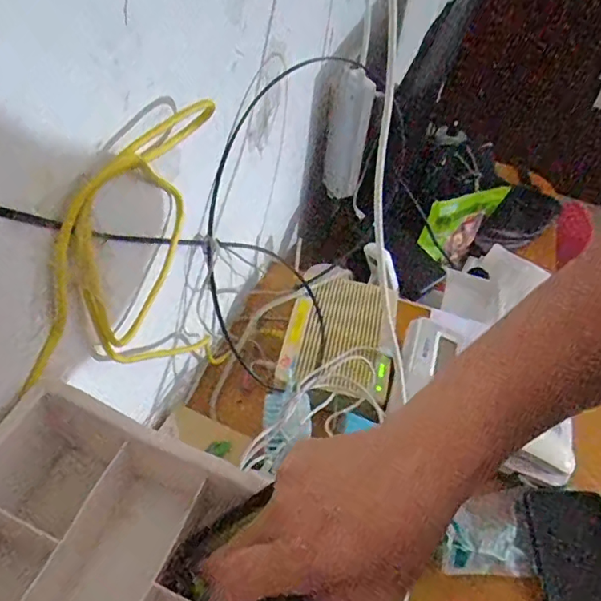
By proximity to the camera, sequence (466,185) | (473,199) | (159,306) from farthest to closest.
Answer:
(466,185) > (473,199) > (159,306)

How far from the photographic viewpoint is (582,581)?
1.712 ft

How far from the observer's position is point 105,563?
11.97 inches

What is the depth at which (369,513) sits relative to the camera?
9.75 inches

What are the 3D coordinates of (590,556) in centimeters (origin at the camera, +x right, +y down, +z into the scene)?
(28.7, 25.3, 53.2)

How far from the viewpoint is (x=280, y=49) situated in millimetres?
558

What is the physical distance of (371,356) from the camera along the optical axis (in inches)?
24.89

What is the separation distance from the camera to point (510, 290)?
108.0 centimetres

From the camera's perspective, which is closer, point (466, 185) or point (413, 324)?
point (413, 324)

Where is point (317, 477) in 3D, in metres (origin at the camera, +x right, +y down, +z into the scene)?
(0.008, 0.086, 0.264)

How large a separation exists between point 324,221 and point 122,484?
625 mm

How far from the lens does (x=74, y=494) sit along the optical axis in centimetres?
32.3

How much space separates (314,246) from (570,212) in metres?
0.67

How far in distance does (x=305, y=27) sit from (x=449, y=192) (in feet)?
2.55

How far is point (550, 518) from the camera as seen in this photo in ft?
1.82

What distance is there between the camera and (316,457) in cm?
27.1

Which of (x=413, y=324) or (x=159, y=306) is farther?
(x=413, y=324)

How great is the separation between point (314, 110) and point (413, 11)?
2.991 feet

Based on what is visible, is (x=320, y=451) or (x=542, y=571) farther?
(x=542, y=571)

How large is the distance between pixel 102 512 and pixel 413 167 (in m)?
1.26

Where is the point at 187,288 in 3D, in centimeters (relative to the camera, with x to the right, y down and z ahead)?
(-10.8, -1.1, 51.5)

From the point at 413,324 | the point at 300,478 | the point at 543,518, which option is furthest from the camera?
the point at 413,324

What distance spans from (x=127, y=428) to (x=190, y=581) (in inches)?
3.51
